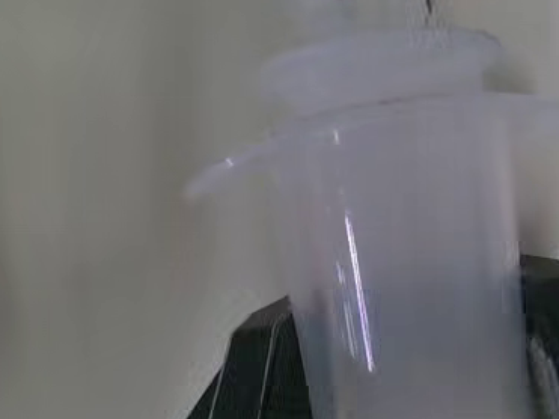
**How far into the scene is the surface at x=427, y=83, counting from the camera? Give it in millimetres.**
approximately 77mm

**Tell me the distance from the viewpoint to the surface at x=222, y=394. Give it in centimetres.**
approximately 7cm

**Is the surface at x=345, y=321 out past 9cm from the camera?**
no

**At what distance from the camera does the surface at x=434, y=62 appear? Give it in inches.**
approximately 3in

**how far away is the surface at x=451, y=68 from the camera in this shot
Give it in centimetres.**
approximately 8cm

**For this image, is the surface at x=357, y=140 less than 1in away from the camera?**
no

